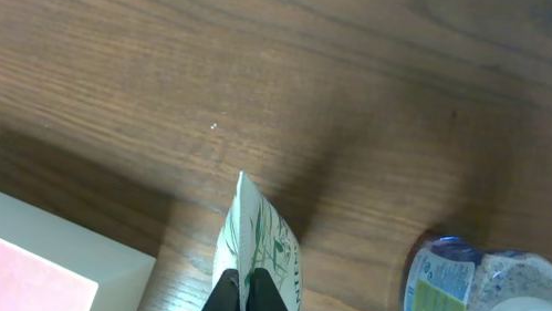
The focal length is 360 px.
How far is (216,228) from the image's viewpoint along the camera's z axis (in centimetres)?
27.8

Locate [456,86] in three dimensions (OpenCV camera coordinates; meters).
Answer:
(0.137, -0.052, 0.289)

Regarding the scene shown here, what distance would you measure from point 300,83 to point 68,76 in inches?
7.85

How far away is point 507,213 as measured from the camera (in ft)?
0.91

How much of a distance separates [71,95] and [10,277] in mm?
161

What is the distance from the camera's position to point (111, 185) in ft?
0.93

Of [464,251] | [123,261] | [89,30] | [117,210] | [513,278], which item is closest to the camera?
[513,278]

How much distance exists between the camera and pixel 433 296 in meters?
0.21

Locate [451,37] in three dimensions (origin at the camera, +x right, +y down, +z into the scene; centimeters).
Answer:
(13.5, -9.2, 29.4)

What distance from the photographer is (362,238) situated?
0.903 feet

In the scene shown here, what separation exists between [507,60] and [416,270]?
0.17m

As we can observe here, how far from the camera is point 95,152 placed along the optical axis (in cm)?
28.8

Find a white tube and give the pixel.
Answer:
(262, 245)

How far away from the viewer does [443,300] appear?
0.20m

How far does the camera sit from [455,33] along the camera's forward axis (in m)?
0.29

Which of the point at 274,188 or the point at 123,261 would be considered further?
the point at 274,188

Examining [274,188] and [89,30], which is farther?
[89,30]

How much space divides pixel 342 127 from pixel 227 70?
104 millimetres
